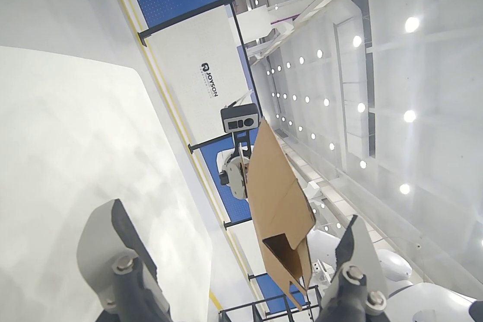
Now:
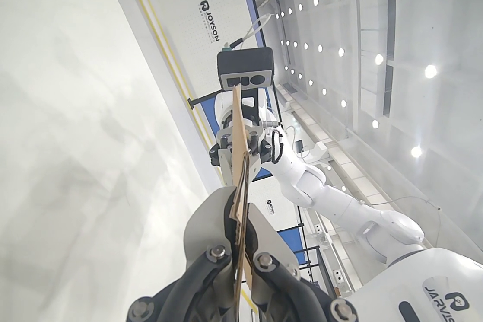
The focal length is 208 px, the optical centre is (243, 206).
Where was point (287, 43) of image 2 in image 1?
[277, 95]
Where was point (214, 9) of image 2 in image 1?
[213, 70]
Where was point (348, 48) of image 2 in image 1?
[333, 98]
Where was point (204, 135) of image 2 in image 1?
[201, 176]
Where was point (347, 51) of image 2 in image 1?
[332, 101]
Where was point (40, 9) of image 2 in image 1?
[82, 90]
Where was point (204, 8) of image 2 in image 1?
[204, 69]
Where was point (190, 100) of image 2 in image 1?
[190, 146]
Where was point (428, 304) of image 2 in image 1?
out of view
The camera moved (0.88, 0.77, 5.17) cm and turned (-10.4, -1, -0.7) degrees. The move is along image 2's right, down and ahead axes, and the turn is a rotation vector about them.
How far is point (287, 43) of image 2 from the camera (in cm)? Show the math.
Same point in image 1: (277, 95)
Lens distortion: too large to triangulate
Depth ≈ 626.8 cm
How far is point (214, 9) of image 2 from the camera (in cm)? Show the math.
Same point in image 1: (213, 70)
Lens distortion: too large to triangulate
Depth ≈ 212.1 cm
